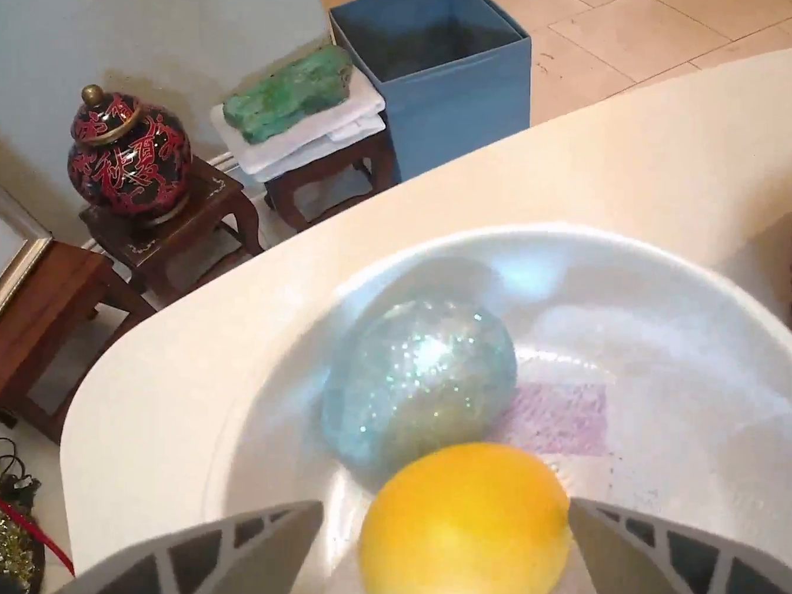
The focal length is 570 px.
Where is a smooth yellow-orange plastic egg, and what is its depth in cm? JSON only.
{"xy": [463, 544], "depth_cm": 11.0}
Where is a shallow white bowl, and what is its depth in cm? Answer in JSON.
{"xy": [776, 337], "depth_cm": 12.5}
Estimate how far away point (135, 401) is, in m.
0.20
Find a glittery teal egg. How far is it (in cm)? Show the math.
Pixel: (419, 390)
Opposite edges: (319, 423), (510, 337)
Apparent size = √((510 - 319)² + (423 - 337)²) = 209 px
Physical size ≈ 5.3 cm
Depth = focal length × physical size / apparent size = 570 × 5.3 / 209 = 14.5 cm
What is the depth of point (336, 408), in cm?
14.2
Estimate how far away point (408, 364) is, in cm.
13.5
